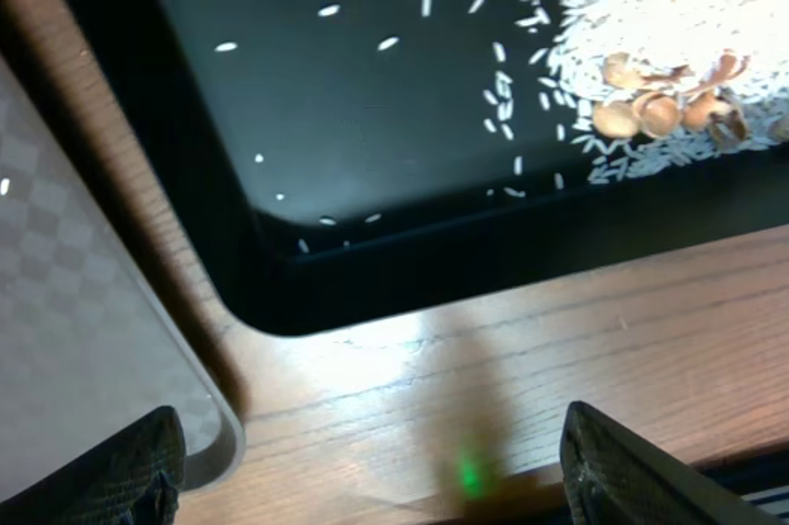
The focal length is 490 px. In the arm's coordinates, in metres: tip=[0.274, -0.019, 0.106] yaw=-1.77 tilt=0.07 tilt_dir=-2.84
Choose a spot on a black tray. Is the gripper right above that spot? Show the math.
Black tray: at (359, 118)
Going straight down, the gripper lands at: (354, 216)
Offset right in the image: about 0.001 m
Offset up in the image: about 0.040 m
Image right, in the arm's axes = (cos(yaw), sin(yaw)) = (cos(-1.77), sin(-1.77)) = (-0.198, -0.980)
Image up, in the arm's axes = (-sin(yaw), cos(yaw)) = (0.980, -0.198)
Move = offset right * image right + offset up * image up = 0.001 * (-0.198, -0.980) + 0.040 * (0.980, -0.198) = (0.039, -0.009) m
Goal = tip + move = (0.274, -0.019) + (0.039, -0.009) = (0.313, -0.028) m
Distance to move = sqrt(0.039^2 + (-0.009)^2) = 0.040 m
Lined up (within 0.02 m)? 0.040 >= 0.02, so no
